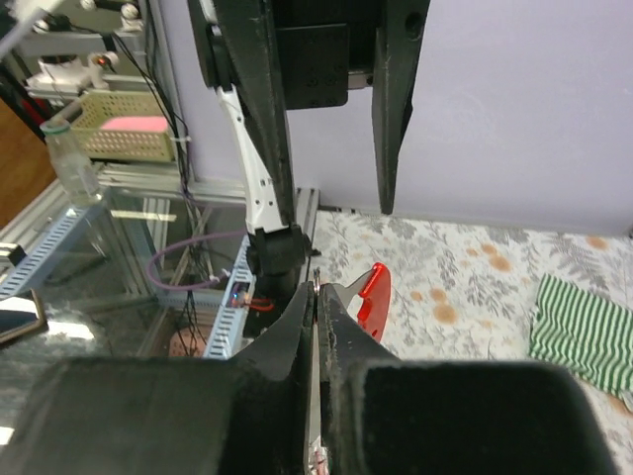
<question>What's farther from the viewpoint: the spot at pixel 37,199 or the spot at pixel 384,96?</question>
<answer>the spot at pixel 37,199</answer>
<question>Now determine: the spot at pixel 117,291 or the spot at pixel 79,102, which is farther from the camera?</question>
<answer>the spot at pixel 79,102</answer>
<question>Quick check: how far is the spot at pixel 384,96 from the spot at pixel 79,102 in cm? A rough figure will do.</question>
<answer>110 cm</answer>
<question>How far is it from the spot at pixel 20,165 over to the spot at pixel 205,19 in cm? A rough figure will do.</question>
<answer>210 cm</answer>
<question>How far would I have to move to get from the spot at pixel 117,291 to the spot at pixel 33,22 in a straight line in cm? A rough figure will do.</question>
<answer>39 cm</answer>
